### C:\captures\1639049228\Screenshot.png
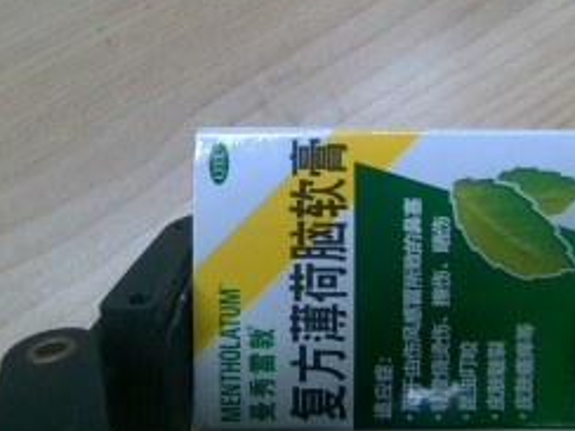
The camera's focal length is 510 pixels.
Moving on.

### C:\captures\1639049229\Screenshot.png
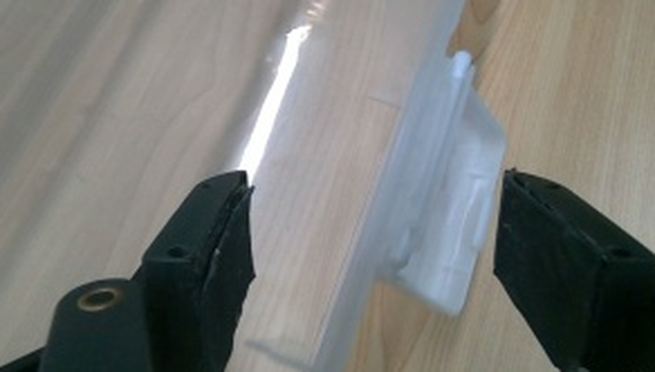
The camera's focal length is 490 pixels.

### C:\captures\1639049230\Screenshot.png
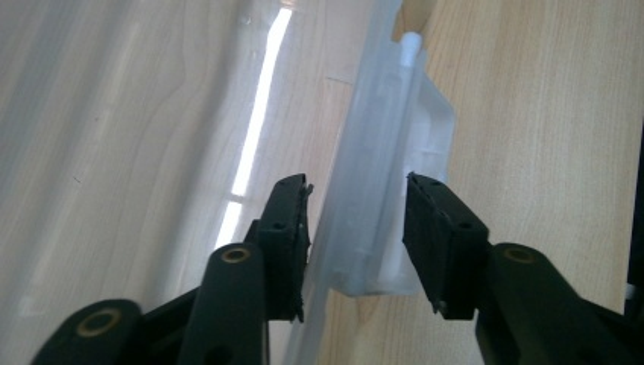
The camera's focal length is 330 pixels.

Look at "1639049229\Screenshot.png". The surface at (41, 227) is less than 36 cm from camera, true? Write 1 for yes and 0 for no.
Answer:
1
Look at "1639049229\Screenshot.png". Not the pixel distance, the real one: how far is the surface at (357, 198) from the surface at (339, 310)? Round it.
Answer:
Straight line: 5 cm.
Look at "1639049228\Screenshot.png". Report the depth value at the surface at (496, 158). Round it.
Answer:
The camera is 7 cm from the surface at (496, 158).
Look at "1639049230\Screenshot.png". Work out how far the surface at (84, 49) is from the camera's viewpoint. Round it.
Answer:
I'd estimate 18 cm.
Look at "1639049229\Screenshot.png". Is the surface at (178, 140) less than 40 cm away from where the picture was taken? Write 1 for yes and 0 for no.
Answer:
1
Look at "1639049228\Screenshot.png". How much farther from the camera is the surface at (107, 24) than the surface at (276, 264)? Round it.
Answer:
The surface at (107, 24) sits 10 cm further back.
